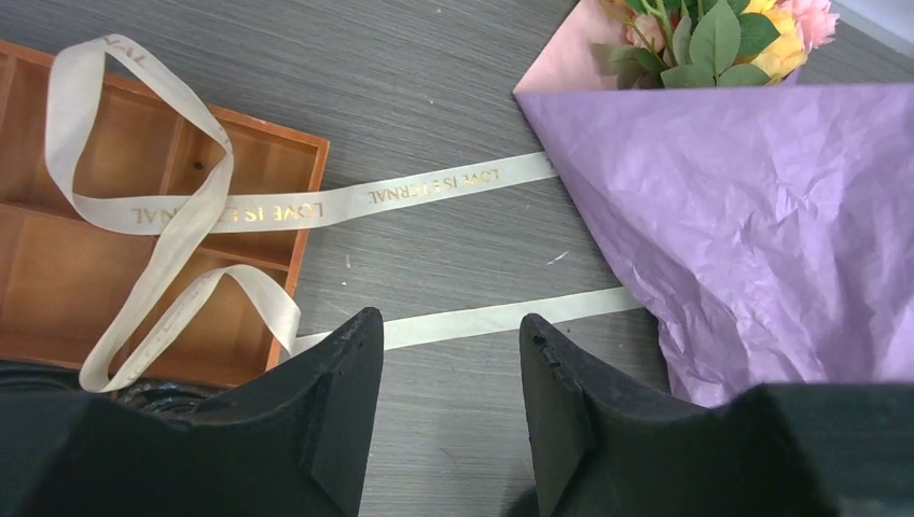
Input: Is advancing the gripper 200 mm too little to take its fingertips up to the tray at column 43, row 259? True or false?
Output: false
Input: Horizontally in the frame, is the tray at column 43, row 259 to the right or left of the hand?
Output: left
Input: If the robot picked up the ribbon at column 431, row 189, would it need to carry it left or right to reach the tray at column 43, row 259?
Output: left
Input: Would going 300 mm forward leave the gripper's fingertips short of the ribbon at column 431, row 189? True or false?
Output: false
